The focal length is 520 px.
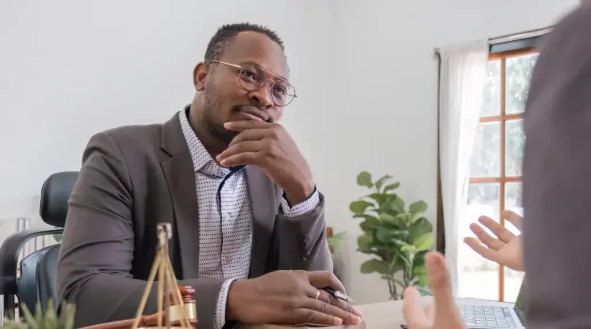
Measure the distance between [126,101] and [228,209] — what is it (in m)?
2.10

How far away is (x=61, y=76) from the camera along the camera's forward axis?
2811 mm

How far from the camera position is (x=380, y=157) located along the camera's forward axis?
13.3 feet

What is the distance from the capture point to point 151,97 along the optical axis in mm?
3244

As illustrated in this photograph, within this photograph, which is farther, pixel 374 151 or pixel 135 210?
pixel 374 151

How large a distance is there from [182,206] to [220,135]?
252mm

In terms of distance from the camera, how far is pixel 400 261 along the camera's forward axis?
11.4 feet

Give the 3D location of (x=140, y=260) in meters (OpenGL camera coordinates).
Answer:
(-0.34, -0.21, -1.13)

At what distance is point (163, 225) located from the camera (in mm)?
432

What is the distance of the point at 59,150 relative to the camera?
110 inches

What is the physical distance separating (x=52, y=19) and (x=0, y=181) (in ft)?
2.98

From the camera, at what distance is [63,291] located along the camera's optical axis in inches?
37.2

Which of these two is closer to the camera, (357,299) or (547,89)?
(547,89)

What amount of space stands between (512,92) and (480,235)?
2.98 metres

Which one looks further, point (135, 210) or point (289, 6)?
point (289, 6)

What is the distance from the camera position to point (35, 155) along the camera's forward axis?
2.71 meters

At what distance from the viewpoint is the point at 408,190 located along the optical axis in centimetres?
388

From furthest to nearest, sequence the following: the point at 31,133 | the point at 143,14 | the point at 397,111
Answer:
the point at 397,111 → the point at 143,14 → the point at 31,133

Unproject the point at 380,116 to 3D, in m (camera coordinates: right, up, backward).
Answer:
(0.68, 0.38, -4.09)

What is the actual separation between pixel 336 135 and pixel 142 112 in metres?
1.78

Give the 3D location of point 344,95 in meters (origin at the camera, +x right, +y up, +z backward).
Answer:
(0.42, 0.58, -4.38)

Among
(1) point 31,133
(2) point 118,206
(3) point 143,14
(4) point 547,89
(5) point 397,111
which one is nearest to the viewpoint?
(4) point 547,89

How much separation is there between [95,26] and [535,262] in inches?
123
